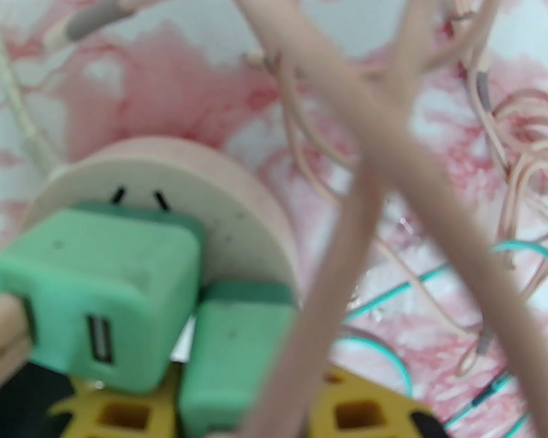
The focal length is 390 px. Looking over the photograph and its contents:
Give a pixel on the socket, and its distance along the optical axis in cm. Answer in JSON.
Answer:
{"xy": [236, 201], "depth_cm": 10.1}

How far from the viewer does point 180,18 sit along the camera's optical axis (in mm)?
118

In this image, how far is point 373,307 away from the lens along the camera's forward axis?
0.165m

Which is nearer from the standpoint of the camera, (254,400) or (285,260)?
(254,400)

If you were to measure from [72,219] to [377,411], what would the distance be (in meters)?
0.083

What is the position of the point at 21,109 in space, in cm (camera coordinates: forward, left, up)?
(12.0, 9.7, 4.1)

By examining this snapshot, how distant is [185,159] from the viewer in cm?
10.5

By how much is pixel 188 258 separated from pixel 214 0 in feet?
0.294

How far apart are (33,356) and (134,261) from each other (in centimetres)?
3.3

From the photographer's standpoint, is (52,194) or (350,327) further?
(350,327)

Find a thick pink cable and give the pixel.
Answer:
(389, 144)

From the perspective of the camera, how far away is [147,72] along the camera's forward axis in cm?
12.3

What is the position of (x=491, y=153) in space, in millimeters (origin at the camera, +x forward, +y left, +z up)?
(147, -96, 27)

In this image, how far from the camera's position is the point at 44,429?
5.2 cm

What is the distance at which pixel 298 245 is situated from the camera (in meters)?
0.151

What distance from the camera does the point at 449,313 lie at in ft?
0.568

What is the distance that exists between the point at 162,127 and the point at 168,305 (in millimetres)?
77

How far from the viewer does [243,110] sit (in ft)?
0.432

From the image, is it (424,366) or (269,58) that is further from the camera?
(424,366)
